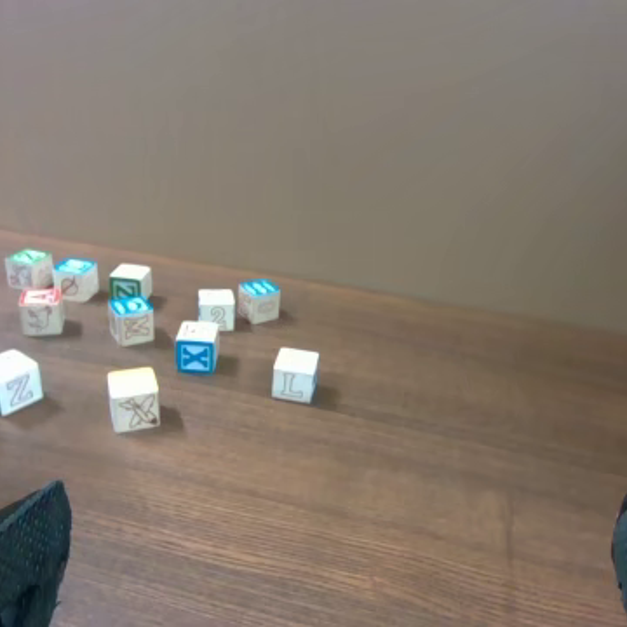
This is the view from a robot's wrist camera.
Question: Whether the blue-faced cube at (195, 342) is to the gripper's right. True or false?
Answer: False.

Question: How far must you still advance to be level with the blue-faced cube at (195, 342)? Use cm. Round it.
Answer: 32 centimetres.

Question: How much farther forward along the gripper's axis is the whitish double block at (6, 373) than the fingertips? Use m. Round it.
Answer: 0.25 metres.

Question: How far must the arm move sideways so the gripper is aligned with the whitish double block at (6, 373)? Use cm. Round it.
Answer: Left: 22 centimetres.

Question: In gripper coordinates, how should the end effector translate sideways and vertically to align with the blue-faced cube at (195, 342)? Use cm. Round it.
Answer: Left: 12 centimetres, down: 13 centimetres.

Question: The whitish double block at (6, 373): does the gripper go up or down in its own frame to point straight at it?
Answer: Down.

